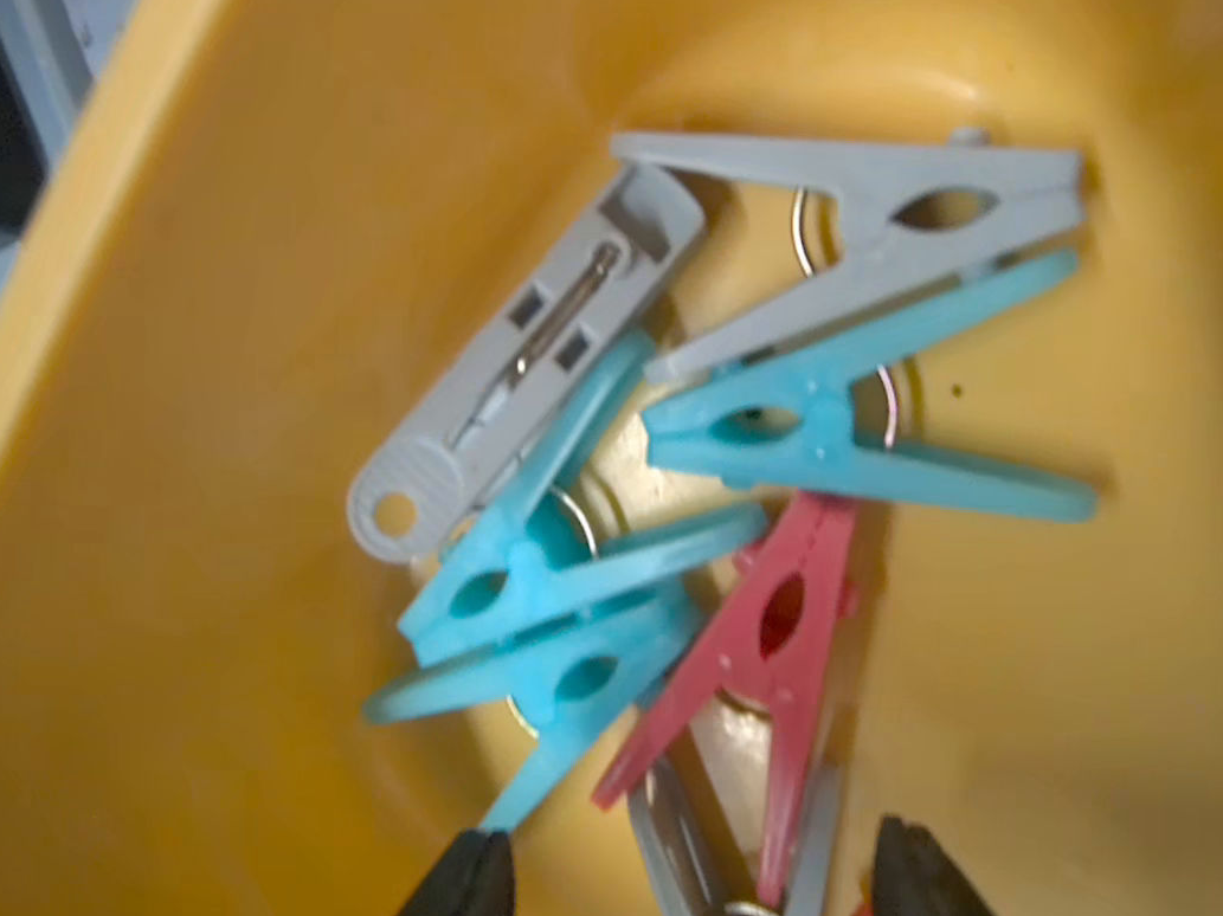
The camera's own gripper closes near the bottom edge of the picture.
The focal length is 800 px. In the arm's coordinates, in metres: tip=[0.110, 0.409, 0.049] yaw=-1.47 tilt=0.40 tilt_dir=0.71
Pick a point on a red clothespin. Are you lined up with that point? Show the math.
Red clothespin: at (764, 659)
Where the gripper would land: (743, 753)
Error right in the picture ~ 0.005 m
Error up in the picture ~ 0.019 m
Picture right, in the arm's axes = (cos(yaw), sin(yaw)) = (cos(-1.47), sin(-1.47)) = (0.101, -0.995)
Picture up, in the arm's axes = (-sin(yaw), cos(yaw)) = (0.995, 0.101)
Move = error right * picture right + error up * picture up = 0.005 * (0.101, -0.995) + 0.019 * (0.995, 0.101) = (0.019, -0.003) m
New position = tip + move = (0.110, 0.409) + (0.019, -0.003) = (0.129, 0.406) m
Length of the move = sqrt(0.019**2 + (-0.003)**2) = 0.019 m
Lined up (within 0.02 m)? 0.019 < 0.02, so yes
